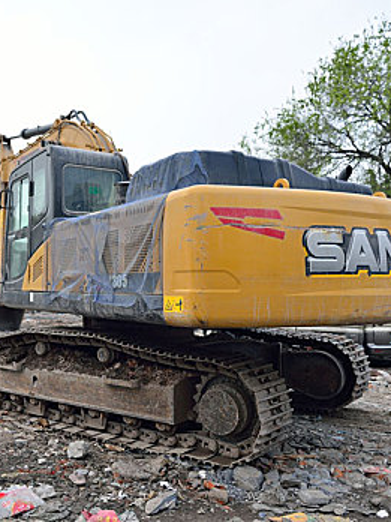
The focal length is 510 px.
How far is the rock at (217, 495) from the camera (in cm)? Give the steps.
Edge pixels: (206, 494), (229, 498)
Physical span ≈ 16.3 cm
Apparent span = √((229 − 206)² + (498 − 494)²) = 23 px
Depth = focal length × physical span ÷ apparent span = 510 × 16.3 ÷ 23 = 361.4 cm
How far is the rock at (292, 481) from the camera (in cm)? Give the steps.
Edge pixels: (280, 481), (304, 481)
Physical span ≈ 18.2 cm
Apparent span = 304 − 280 = 24 px
Depth = focal length × physical span ÷ apparent span = 510 × 18.2 ÷ 24 = 386.8 cm
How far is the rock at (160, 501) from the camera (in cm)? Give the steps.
Edge pixels: (144, 509), (177, 495)
Physical span ≈ 24.8 cm
Apparent span = √((177 − 144)² + (509 − 495)²) = 36 px
Depth = focal length × physical span ÷ apparent span = 510 × 24.8 ÷ 36 = 351.3 cm
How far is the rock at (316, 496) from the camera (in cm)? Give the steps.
Edge pixels: (298, 497), (330, 497)
Physical span ≈ 23.1 cm
Apparent span = 330 − 298 = 32 px
Depth = focal length × physical span ÷ apparent span = 510 × 23.1 ÷ 32 = 368.2 cm
